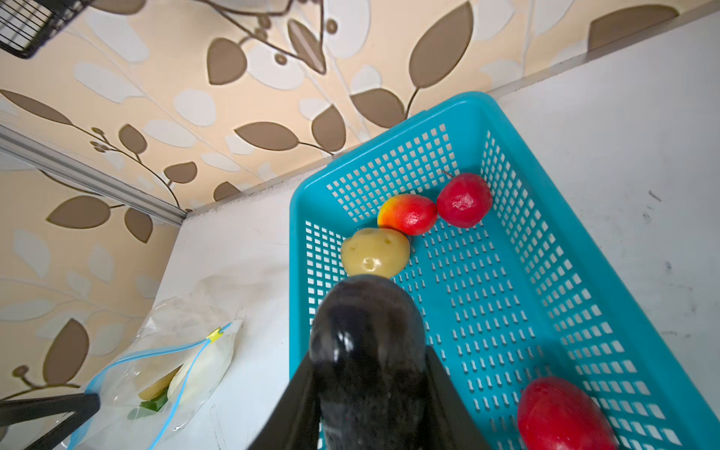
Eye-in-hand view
[INFO] the potato near (376, 252) to the red-yellow fruit near (408, 211) straight line: 62mm
[INFO] the red-yellow fruit near (408, 211) vs the basket near (528, 308) farther: the red-yellow fruit
[INFO] gripper opening for the red-yellow fruit near (408, 211): 48mm
[INFO] distance from camera to the potato near (376, 252): 309mm
